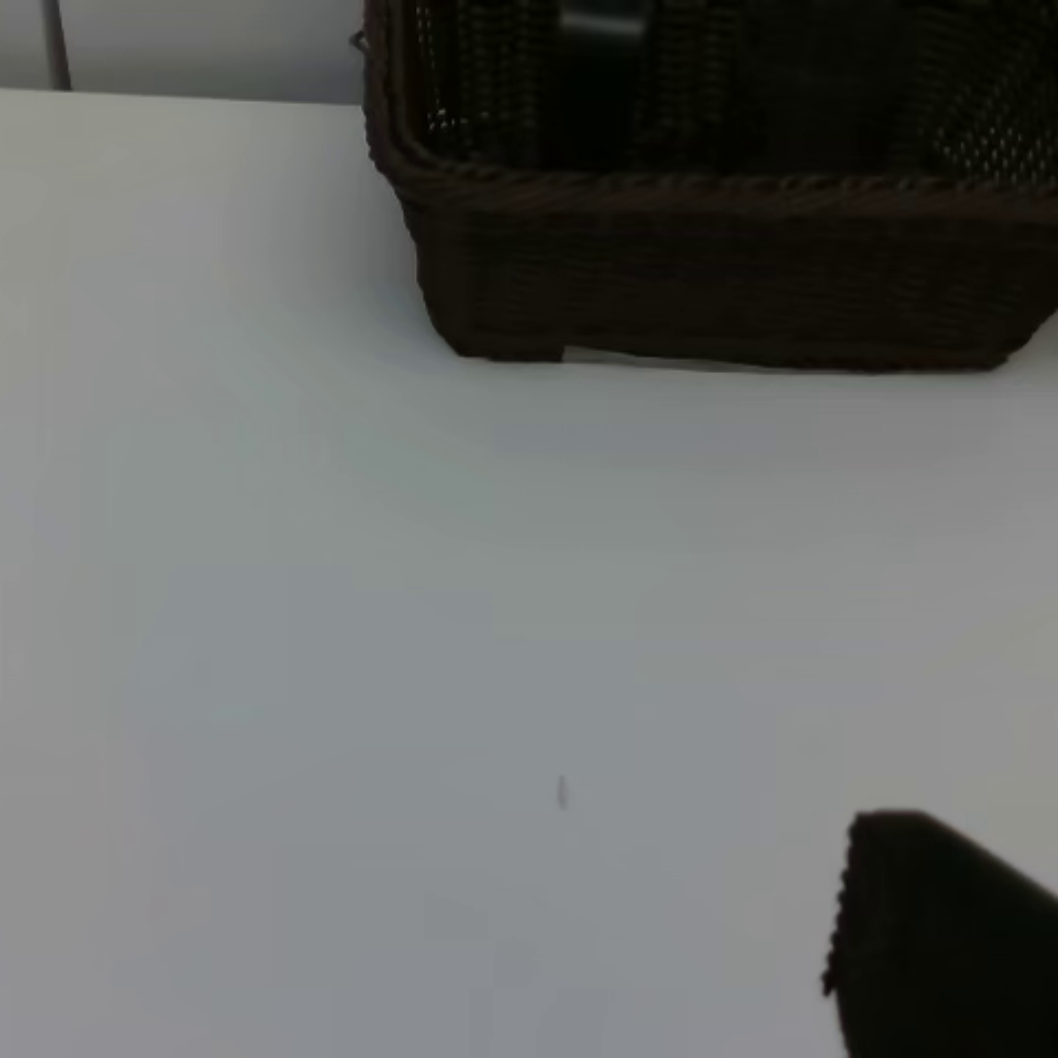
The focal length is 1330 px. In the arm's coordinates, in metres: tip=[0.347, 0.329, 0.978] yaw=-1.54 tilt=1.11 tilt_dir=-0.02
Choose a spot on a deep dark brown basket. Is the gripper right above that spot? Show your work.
Deep dark brown basket: pixel (708, 265)
Going straight down, the gripper lands: below the picture
Offset right in the picture ≈ 0.144 m
Offset up in the picture ≈ 0.330 m
Picture right, in the arm's axes = (cos(yaw), sin(yaw)) = (cos(-1.54), sin(-1.54)) = (0.031, -1.000)
Picture up, in the arm's axes = (-sin(yaw), cos(yaw)) = (1.000, 0.031)
Move = offset right * picture right + offset up * picture up = 0.144 * (0.031, -1.000) + 0.330 * (1.000, 0.031) = (0.334, -0.134) m
Goal = tip + move = (0.347, 0.329) + (0.334, -0.134) = (0.681, 0.195) m
Distance to move = sqrt(0.334^2 + (-0.134)^2) = 0.360 m
Lined up (within 0.02 m)? 0.360 >= 0.02, so no
